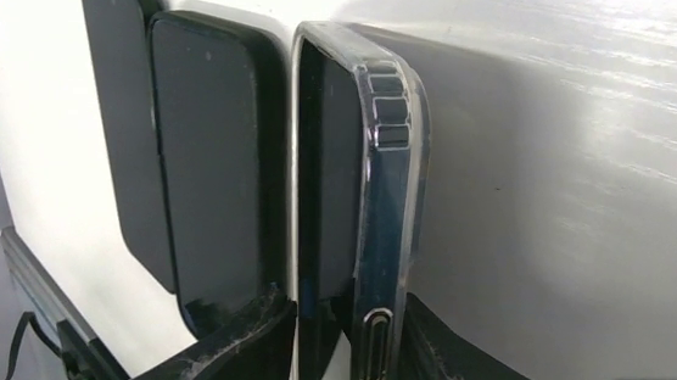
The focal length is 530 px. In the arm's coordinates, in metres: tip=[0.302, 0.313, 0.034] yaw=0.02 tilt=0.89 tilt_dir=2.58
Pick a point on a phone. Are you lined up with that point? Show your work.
Phone: pixel (370, 90)
Spot straight below the gripper: (388, 273)
Gap right in the picture ≈ 0.028 m (as if seen from straight overhead; perspective puts the point's pixel left of the landing spot)
Gap up in the picture ≈ 0.063 m
Picture right, in the arm's axes = (cos(yaw), sin(yaw)) = (cos(0.02), sin(0.02)) = (1.000, 0.020)
Picture up, in the arm's axes = (-sin(yaw), cos(yaw)) = (-0.020, 1.000)
Move = gap right * picture right + gap up * picture up = 0.028 * (1.000, 0.020) + 0.063 * (-0.020, 1.000) = (0.027, 0.064) m
Target = tip + move = (0.302, 0.313) + (0.027, 0.064) = (0.329, 0.377) m
Distance to move = sqrt(0.027^2 + 0.064^2) = 0.069 m
Lined up (within 0.02 m)? 0.069 >= 0.02, so no
